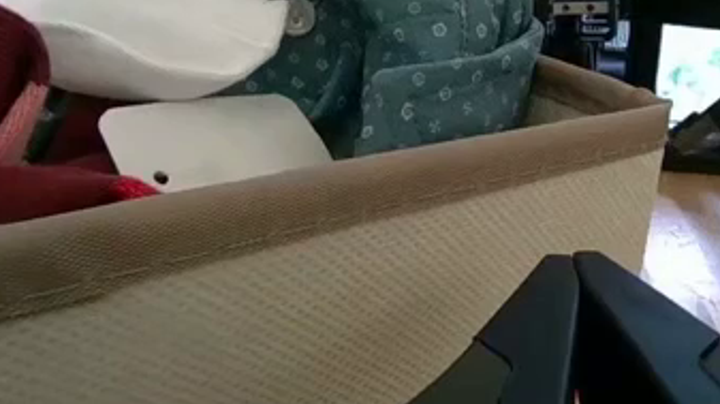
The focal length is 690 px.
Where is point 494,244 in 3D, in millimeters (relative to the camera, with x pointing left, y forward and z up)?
(-24, 121, -8)

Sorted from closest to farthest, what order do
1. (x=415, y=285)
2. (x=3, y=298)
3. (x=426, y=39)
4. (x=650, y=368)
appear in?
1. (x=650, y=368)
2. (x=3, y=298)
3. (x=415, y=285)
4. (x=426, y=39)

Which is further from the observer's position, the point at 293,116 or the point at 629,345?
the point at 293,116

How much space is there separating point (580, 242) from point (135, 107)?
9.4cm

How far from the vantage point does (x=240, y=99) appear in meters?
0.163

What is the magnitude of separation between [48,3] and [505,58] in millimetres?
94

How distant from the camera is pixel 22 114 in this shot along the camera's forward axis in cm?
13.4

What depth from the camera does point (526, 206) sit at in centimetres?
12.3

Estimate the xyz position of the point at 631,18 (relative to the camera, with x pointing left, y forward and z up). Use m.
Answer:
(-0.463, 1.110, 0.315)

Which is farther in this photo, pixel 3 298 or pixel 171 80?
pixel 171 80

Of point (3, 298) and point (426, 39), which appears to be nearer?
point (3, 298)

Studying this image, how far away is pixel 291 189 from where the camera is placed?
9.8 centimetres

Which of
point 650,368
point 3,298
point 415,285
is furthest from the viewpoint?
point 415,285

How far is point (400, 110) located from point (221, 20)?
50 mm

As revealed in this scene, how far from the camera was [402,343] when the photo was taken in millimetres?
116

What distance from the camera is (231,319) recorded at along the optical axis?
0.323 feet

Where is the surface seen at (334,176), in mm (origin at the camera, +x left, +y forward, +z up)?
(3, 102, 4)

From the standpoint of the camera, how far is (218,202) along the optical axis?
0.093m

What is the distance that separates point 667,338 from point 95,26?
0.129 meters

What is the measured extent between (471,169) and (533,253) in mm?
25

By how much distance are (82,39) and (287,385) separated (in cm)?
8.2

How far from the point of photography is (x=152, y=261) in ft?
0.298

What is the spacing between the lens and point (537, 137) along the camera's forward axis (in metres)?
0.120
